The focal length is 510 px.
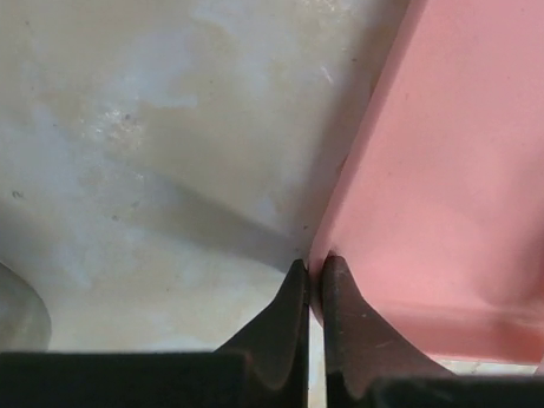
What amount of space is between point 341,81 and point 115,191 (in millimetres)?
61

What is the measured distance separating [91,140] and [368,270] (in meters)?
0.09

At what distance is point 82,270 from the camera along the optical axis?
14.1cm

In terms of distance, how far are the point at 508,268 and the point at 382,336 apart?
0.09 meters

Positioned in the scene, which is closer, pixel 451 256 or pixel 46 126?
pixel 46 126

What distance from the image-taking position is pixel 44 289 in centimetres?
14.3

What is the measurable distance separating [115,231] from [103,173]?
1.7 cm

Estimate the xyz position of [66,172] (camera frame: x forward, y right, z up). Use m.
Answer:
(0.125, -0.048, 0.007)

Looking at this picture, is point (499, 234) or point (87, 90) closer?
point (87, 90)

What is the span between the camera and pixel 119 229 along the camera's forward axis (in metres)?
0.14

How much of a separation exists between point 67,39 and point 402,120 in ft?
0.26

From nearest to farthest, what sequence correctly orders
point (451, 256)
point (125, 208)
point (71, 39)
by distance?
1. point (71, 39)
2. point (125, 208)
3. point (451, 256)

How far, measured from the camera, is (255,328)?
0.311ft

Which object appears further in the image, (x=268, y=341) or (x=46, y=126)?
(x=46, y=126)

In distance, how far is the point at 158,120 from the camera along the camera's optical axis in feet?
0.40

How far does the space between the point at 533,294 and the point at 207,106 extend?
0.13 m

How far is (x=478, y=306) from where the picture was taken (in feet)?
0.55

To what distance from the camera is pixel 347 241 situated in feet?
0.48

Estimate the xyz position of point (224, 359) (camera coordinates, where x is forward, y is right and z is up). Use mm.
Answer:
(35, -3, -10)

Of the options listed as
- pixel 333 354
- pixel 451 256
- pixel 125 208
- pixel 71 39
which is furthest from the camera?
pixel 451 256

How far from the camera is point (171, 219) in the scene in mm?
136

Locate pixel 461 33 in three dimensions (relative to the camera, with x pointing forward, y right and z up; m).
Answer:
(0.116, 0.045, 0.040)

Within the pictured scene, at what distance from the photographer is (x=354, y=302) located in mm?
108
